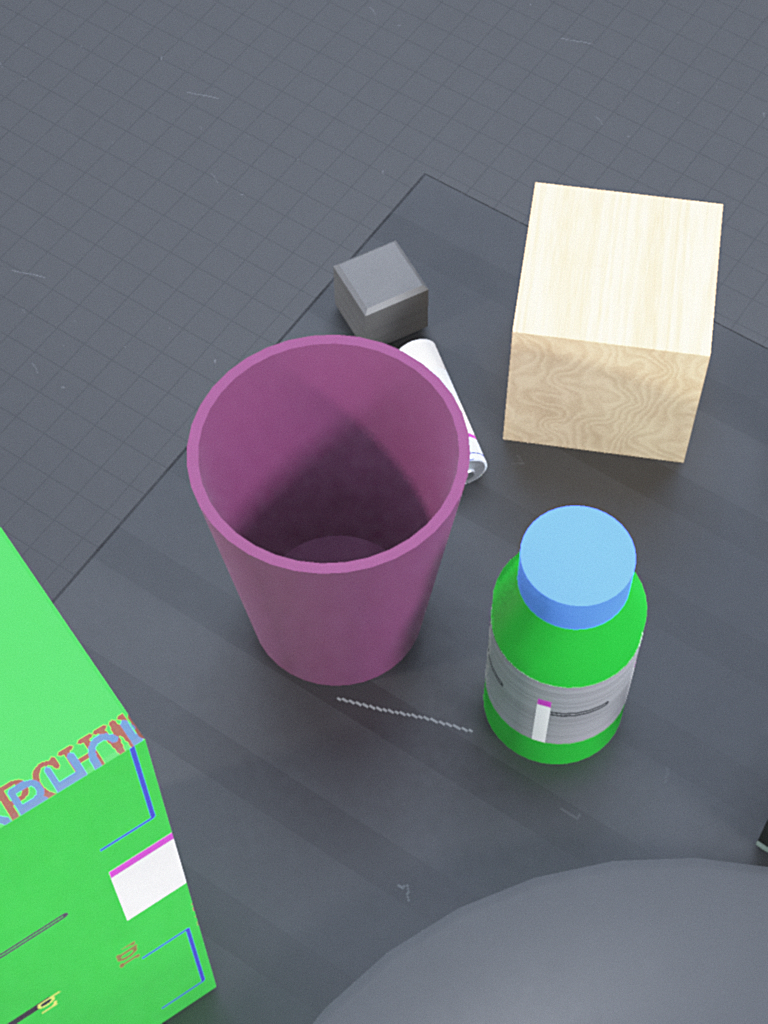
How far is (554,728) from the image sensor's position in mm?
523

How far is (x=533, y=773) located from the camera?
543 millimetres

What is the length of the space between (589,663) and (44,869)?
6.64 inches

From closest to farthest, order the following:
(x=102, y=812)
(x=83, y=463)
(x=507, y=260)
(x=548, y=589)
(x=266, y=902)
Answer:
(x=102, y=812)
(x=548, y=589)
(x=266, y=902)
(x=507, y=260)
(x=83, y=463)

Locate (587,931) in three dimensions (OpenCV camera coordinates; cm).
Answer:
(5.5, 11.4, 49.9)

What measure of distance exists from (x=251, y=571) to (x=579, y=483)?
0.478ft

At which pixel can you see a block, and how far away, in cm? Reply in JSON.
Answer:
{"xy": [613, 321], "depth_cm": 55.5}

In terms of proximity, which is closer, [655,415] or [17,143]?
[655,415]

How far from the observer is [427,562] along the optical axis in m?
0.499

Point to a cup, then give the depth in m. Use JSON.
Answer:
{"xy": [331, 494], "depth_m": 0.564}

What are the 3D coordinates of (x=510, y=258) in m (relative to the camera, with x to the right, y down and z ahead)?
(0.044, -0.088, 0.642)

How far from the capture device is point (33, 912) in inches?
15.60

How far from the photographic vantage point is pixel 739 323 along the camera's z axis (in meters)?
1.558

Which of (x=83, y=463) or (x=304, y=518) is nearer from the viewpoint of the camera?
(x=304, y=518)

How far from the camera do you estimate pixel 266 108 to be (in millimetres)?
1686

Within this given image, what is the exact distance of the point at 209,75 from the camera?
1.708m

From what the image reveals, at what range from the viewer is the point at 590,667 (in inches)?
19.35

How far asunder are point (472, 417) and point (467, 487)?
0.089ft

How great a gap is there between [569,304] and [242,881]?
19.7 cm
